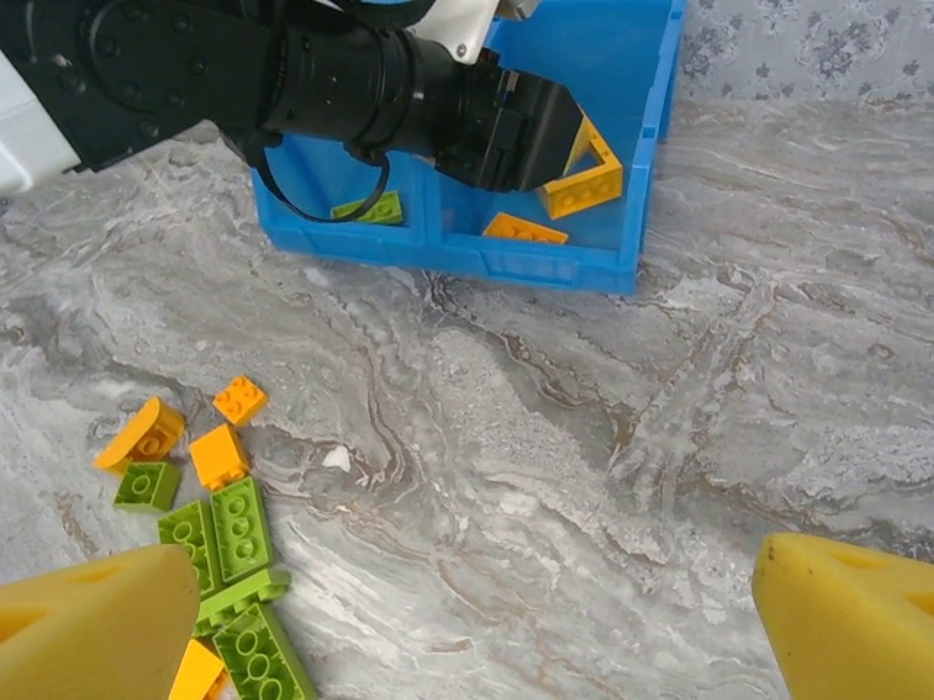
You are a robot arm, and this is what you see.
[INFO] fingertip centering move for the green brick @ <257, 655>: Left 123 mm, then down 227 mm
[INFO] measured fingertip distance to the orange brick @ <219, 455>: 367 mm
[INFO] forward gap from the jaw tips along the gripper's axis to the green brick @ <257, 655>: 151 mm
